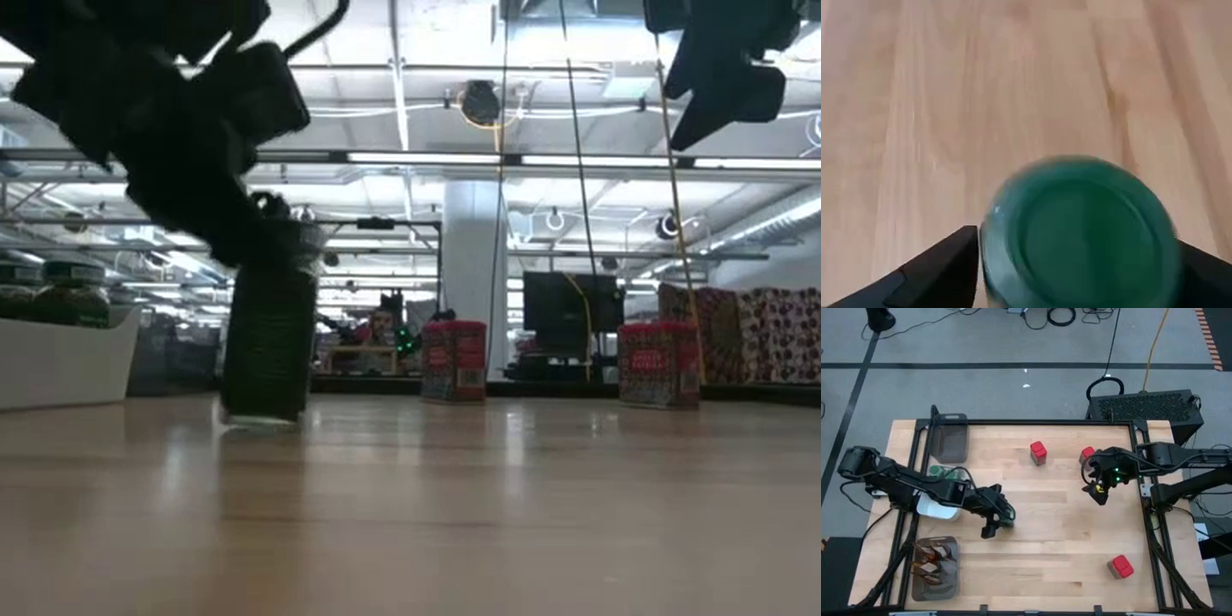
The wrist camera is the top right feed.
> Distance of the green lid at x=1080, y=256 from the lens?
71 millimeters
